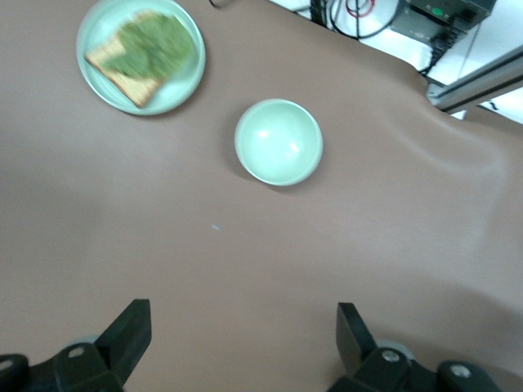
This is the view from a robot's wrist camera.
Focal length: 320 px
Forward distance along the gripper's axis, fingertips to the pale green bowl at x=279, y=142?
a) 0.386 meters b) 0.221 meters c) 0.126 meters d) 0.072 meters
a
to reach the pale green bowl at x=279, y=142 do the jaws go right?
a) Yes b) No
a
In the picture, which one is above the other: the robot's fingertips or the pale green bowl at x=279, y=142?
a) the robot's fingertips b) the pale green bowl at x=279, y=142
b
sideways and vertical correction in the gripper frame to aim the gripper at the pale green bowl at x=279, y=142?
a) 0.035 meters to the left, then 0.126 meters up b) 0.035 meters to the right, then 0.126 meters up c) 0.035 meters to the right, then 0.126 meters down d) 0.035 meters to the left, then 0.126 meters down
b
